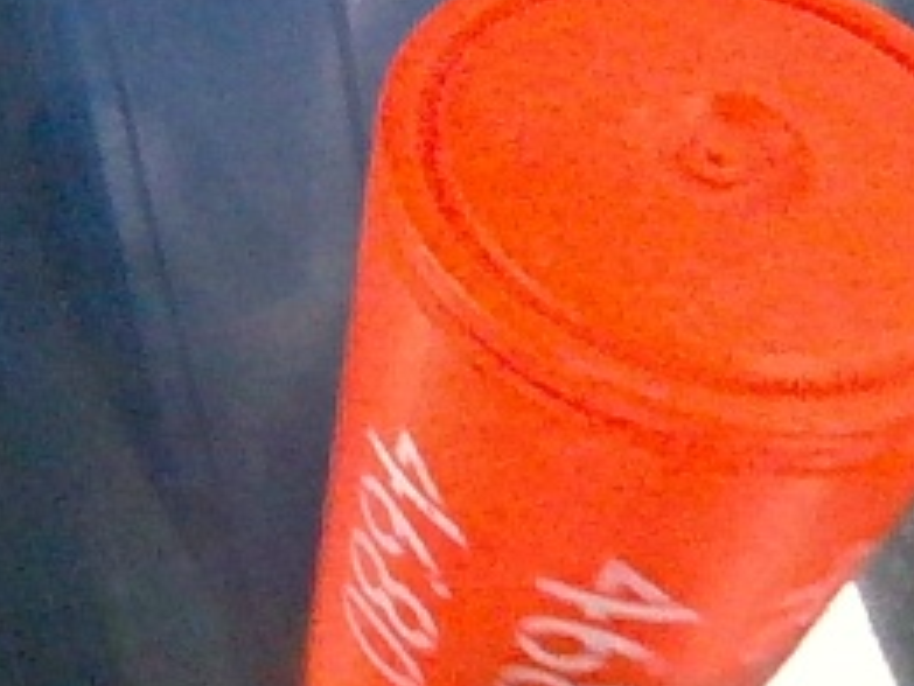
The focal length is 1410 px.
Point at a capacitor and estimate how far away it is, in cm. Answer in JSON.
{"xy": [674, 411], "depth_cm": 8.7}
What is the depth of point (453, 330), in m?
0.092
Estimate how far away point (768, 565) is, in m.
0.100
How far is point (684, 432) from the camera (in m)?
0.087
